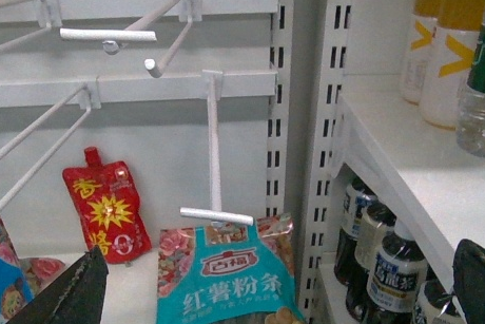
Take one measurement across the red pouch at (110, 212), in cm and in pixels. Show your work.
Actual span ~ 17.6 cm
Endpoints: (87, 147), (127, 261)
Span in the image = sqrt((127 - 87)**2 + (261 - 147)**2) = 121 px
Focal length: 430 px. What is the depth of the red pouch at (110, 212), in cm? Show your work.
Distance = focal length * actual span / span in the image = 430 * 17.6 / 121 = 62.5 cm
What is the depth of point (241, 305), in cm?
48.9
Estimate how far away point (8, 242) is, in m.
0.406
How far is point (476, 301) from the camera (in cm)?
9.2
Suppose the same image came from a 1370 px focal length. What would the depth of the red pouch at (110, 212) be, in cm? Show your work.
Distance = focal length * actual span / span in the image = 1370 * 17.6 / 121 = 199.3 cm
